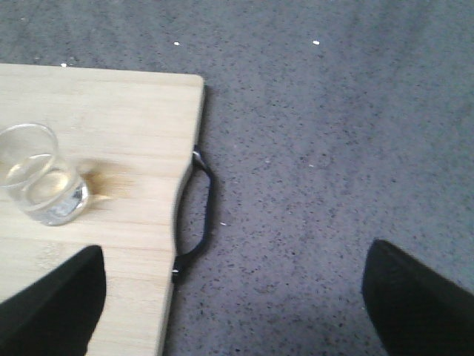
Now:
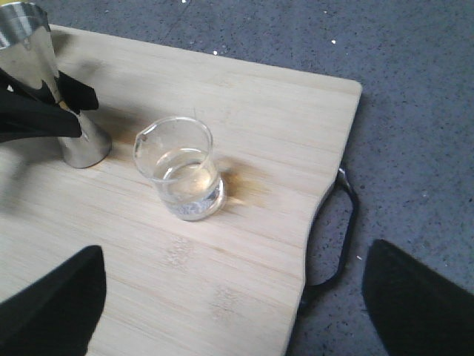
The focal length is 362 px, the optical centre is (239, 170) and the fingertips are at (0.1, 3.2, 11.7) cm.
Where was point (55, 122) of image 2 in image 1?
out of view
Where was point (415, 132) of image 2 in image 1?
[254, 111]
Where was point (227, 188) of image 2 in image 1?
[91, 187]
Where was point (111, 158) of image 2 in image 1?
out of view
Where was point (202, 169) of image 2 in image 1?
[60, 173]
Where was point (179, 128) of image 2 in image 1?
[22, 136]
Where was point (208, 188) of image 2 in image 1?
[68, 189]
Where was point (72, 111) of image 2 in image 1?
out of view
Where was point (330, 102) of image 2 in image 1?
[178, 96]
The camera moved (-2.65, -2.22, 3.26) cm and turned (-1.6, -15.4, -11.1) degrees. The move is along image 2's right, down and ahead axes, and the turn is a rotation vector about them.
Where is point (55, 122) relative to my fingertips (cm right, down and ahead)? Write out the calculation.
Match in image 1: out of view, so can't triangulate
Depth ≈ 24.7 cm
Right of the camera ≈ -12.4 cm
Down from the camera ≈ -3.2 cm
From the fingertips = (right, down, depth) - fingertips = (-12.4, -3.2, 24.7) - (0.1, 3.2, 11.7) = (-12.5, -6.4, 13.0) cm
Would closing now pinch that exact spot? no
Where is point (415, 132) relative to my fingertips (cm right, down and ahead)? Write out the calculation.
Match in image 1: (254, 111)
Lens distortion: small
Without the rotation = (254, 111) rotated by (1.6, 15.4, 11.1) degrees = (368, 111)
Shift in x = 368 - 415 = -47 px
Pixels from centre = 368 - 239 = 129 px
Depth = (focal length * move right - pixels from centre * move ahead) / shift = (362 * (-2.65) - 129 * 3.26) / (-47) = (-959.3 - 420.54) / (-47) = -1379.84 / (-47) = 29.4 cm
Right of the camera = (x - centre x) * depth / focal length = (415 - 239) * 29.4 / 362 = 14.3 cm
Down from the camera = (y - centre y) * depth / focal length = (132 - 170) * 29.4 / 362 = -3.1 cm
From the fingertips = (right, down, depth) - fingertips = (14.3, -3.1, 29.4) - (0.1, 3.2, 11.7) = (14.2, -6.3, 17.7) cm
Would closing now pinch that exact spot? no
